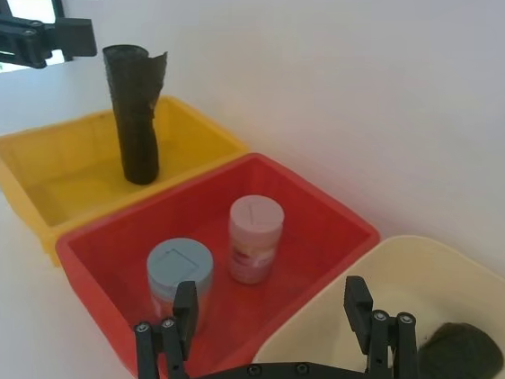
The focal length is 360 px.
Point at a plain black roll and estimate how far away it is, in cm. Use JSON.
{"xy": [135, 75], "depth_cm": 36.1}
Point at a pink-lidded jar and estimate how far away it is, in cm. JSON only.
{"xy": [257, 216], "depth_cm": 32.1}
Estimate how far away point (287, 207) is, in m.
0.409
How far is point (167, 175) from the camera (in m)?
0.476
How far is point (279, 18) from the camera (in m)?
0.401
